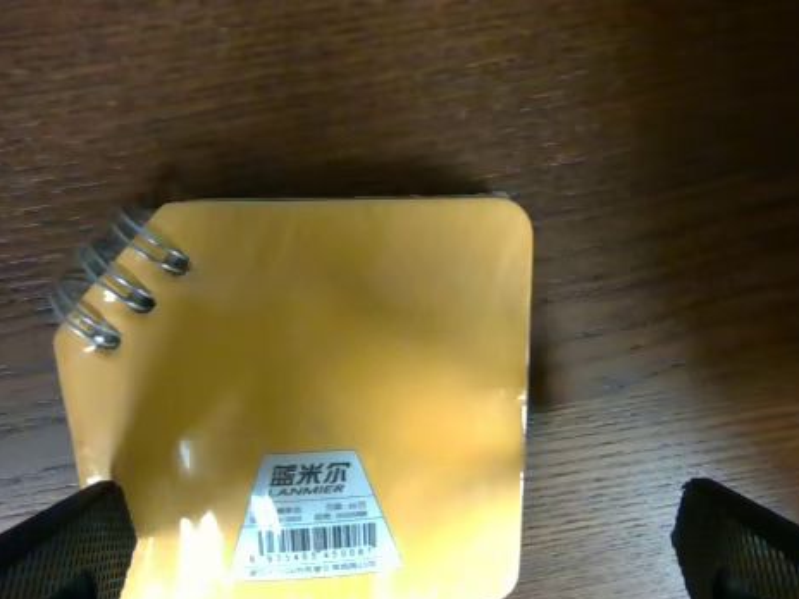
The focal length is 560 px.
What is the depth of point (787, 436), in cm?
12.5
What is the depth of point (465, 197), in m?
0.096
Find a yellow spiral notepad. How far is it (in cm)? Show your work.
Pixel: (305, 396)
Edge pixels: (67, 413), (525, 405)
Size in pixels = sqrt((525 - 67)^2 + (413 - 405)^2) = 458 px
Actual size ≈ 7.9 cm
Depth = focal length * actual size / size in pixels = 560 * 7.9 / 458 = 9.7 cm
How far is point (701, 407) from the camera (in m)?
0.121
